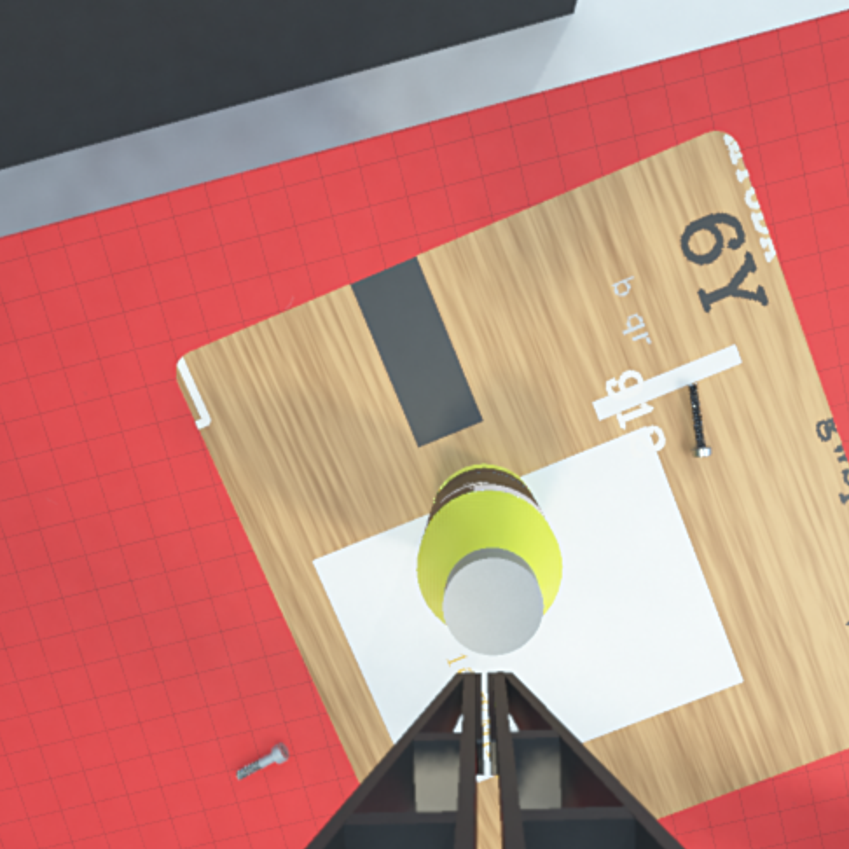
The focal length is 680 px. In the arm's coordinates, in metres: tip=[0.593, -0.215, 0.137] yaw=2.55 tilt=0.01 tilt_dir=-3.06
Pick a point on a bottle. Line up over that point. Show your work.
Bottle: pixel (488, 573)
Spot straight below the gripper: (479, 571)
Gap right in the picture ~ 0.002 m
Gap up in the picture ~ -0.001 m
Picture right, in the arm's axes = (cos(yaw), sin(yaw)) = (cos(2.55), sin(2.55)) = (-0.830, 0.558)
Picture up, in the arm's axes = (-sin(yaw), cos(yaw)) = (-0.558, -0.830)
Move = gap right * picture right + gap up * picture up = 0.002 * (-0.830, 0.558) + (-0.001) * (-0.558, -0.830) = (-0.001, 0.002) m
New position = tip + move = (0.593, -0.215) + (-0.001, 0.002) = (0.592, -0.213) m
Length of the move = sqrt((-0.001)**2 + 0.002**2) = 0.002 m
Lined up before the move (within 0.02 m)? 0.002 < 0.02, so yes
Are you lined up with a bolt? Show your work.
Bolt: pixel (697, 425)
Spot straight below the gripper: (479, 571)
Gap right in the picture ~ 0.108 m
Gap up in the picture ~ 0.031 m
Picture right, in the arm's axes = (cos(yaw), sin(yaw)) = (cos(2.55), sin(2.55)) = (-0.830, 0.558)
Picture up, in the arm's axes = (-sin(yaw), cos(yaw)) = (-0.558, -0.830)
Move = gap right * picture right + gap up * picture up = 0.108 * (-0.830, 0.558) + 0.031 * (-0.558, -0.830) = (-0.107, 0.035) m
New position = tip + move = (0.593, -0.215) + (-0.107, 0.035) = (0.486, -0.180) m
Length of the move = sqrt((-0.107)**2 + 0.035**2) = 0.113 m
Lined up (within 0.02 m)? 0.113 >= 0.02, so no
